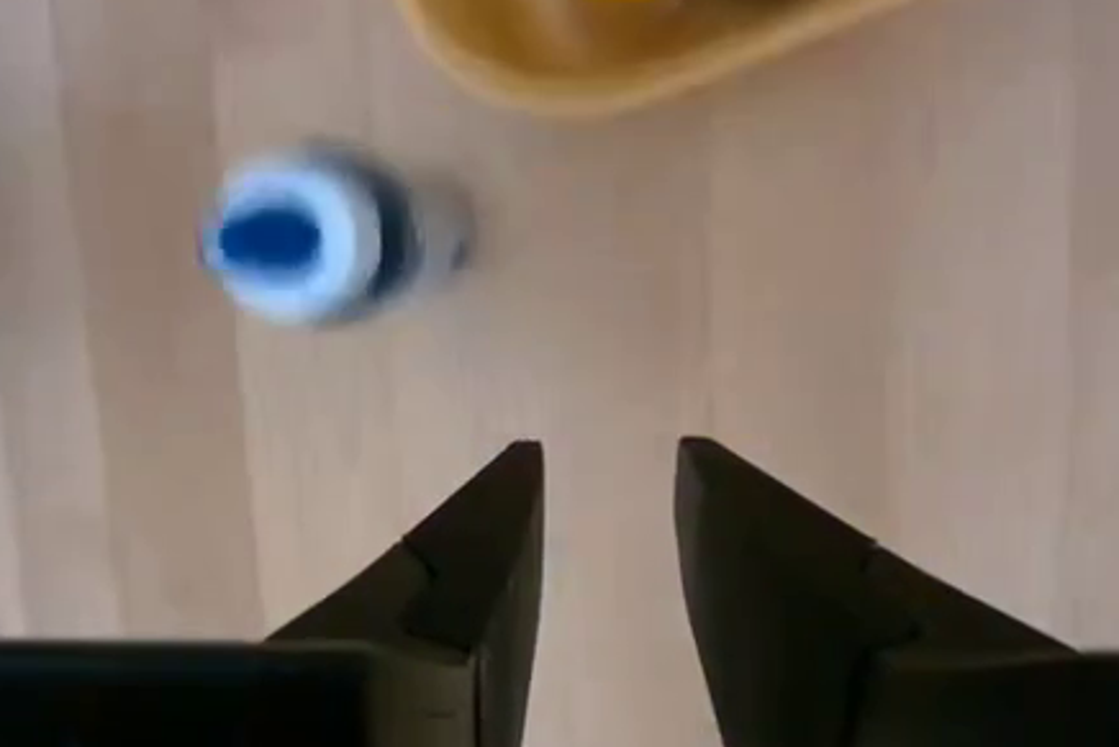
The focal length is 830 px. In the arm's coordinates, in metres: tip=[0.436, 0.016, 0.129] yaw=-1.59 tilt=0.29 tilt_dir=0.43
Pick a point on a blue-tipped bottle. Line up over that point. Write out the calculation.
Blue-tipped bottle: pixel (314, 240)
Spot straight below the gripper: (635, 359)
Error right in the picture ~ -0.053 m
Error up in the picture ~ 0.032 m
Picture right, in the arm's axes = (cos(yaw), sin(yaw)) = (cos(-1.59), sin(-1.59)) = (-0.019, -1.000)
Picture up, in the arm's axes = (-sin(yaw), cos(yaw)) = (1.000, -0.019)
Move = error right * picture right + error up * picture up = -0.053 * (-0.019, -1.000) + 0.032 * (1.000, -0.019) = (0.033, 0.052) m
New position = tip + move = (0.436, 0.016) + (0.033, 0.052) = (0.469, 0.068) m
Distance to move = sqrt(0.033**2 + 0.052**2) = 0.062 m
Lined up before the move (within 0.02 m)? 0.062 >= 0.02, so no
